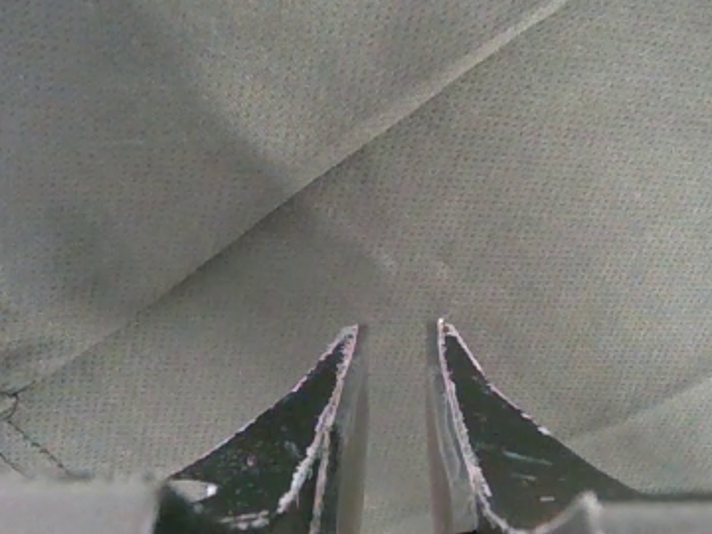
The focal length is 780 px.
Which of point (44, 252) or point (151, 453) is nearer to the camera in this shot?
point (44, 252)

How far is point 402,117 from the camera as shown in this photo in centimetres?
14.9

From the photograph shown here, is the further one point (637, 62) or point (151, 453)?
point (151, 453)

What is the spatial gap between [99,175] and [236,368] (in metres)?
0.051

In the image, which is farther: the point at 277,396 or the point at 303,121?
the point at 277,396

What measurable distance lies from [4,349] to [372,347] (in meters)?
0.077

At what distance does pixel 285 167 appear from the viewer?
0.497 feet

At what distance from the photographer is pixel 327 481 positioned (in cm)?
8.1

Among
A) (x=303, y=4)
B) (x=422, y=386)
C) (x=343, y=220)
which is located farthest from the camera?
(x=422, y=386)

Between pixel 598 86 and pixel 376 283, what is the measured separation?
0.200 ft

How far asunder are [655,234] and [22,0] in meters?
0.133

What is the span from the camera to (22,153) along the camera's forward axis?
0.145m

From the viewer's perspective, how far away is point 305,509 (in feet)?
0.232

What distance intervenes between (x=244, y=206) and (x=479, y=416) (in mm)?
74

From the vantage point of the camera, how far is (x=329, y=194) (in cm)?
15.5

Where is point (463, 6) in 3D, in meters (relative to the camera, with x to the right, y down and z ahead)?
(0.020, -0.048, 0.141)

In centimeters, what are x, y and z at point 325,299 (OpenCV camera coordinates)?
(-0.6, 0.7, 16.7)

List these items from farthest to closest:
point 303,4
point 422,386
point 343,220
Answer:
point 422,386 > point 343,220 > point 303,4

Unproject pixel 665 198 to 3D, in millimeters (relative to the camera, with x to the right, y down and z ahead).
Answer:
(67, -15, 165)

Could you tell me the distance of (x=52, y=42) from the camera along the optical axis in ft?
0.446

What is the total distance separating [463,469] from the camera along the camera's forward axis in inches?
3.28

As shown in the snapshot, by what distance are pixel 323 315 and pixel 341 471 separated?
0.268 feet

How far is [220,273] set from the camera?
161 mm
